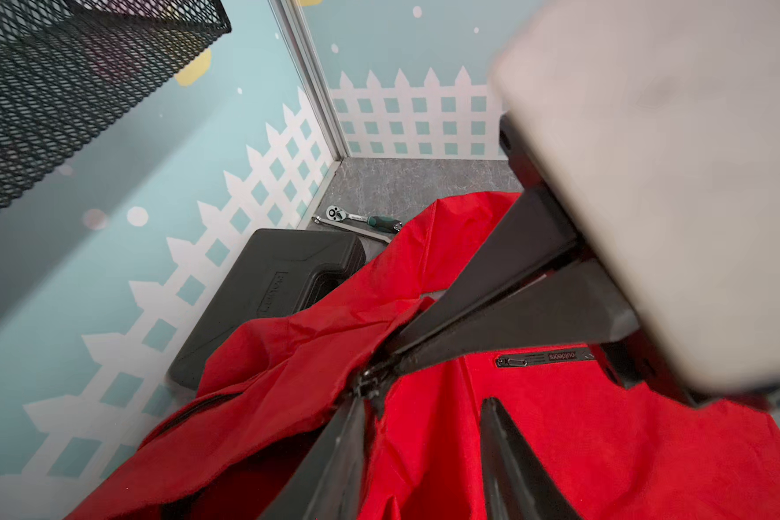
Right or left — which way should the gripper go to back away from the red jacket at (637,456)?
Left.
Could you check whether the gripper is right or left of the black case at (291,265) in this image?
Right.
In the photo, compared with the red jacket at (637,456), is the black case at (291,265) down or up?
Up.
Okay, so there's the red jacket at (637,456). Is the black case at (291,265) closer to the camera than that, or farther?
Farther.
